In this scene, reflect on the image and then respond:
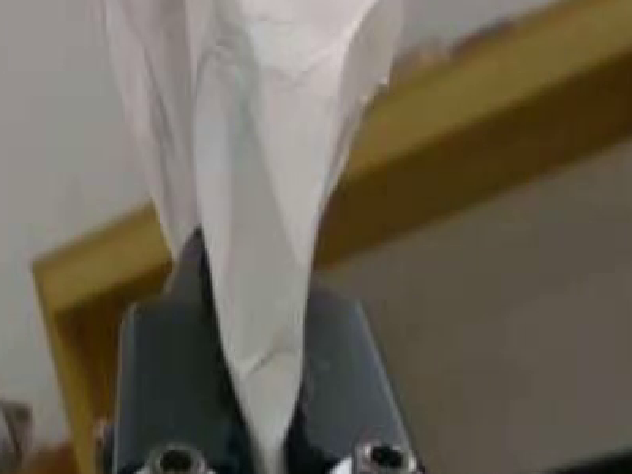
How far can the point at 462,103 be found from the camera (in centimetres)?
158.2

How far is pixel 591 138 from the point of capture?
188.7 centimetres

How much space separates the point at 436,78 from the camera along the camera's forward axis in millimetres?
1575

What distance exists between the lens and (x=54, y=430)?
88.30 inches

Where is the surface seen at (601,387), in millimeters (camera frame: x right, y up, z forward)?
(648, -266, 1947)

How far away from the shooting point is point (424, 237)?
2040 mm

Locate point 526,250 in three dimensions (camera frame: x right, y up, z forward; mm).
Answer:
(492, -25, 1987)

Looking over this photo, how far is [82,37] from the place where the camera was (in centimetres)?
216.5

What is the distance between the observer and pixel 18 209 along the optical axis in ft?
7.467

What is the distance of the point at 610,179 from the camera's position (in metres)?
1.943

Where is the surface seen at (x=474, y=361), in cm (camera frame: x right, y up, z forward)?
(38.1, -23.1, 201.8)

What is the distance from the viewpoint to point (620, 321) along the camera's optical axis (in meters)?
1.939
